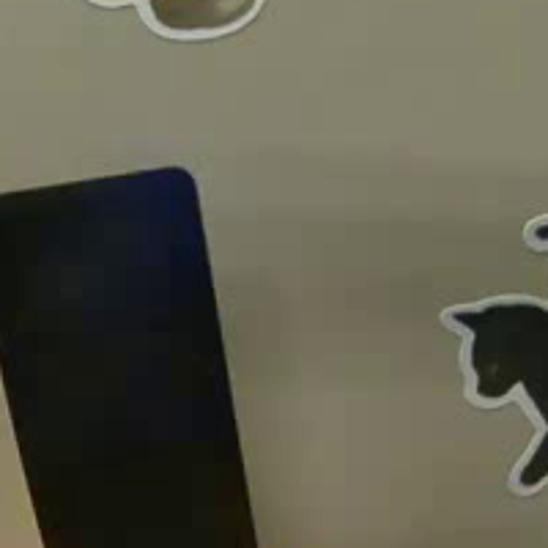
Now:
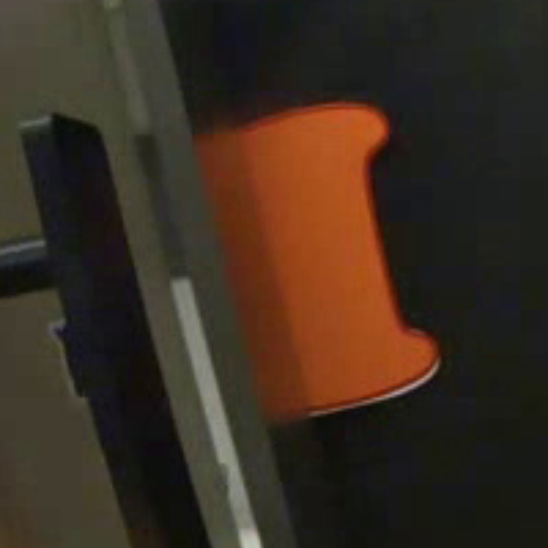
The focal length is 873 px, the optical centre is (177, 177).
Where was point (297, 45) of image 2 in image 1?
out of view
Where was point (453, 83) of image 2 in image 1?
out of view
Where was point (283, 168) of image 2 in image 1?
out of view
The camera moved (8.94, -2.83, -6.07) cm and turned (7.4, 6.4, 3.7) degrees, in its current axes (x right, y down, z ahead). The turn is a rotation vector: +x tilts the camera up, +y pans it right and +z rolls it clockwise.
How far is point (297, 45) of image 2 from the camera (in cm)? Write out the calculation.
Match in image 1: out of view, so can't triangulate
Depth by eye: about 82.5 cm
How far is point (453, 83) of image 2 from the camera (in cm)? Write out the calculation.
Match in image 1: out of view, so can't triangulate
Depth by eye: about 79.8 cm
